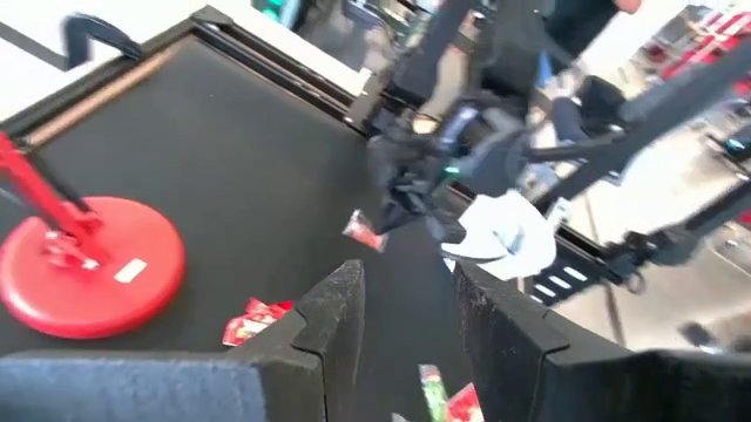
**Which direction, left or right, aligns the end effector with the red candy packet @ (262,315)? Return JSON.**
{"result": "left"}

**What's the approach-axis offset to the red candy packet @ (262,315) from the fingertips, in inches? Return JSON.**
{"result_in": 10.2}

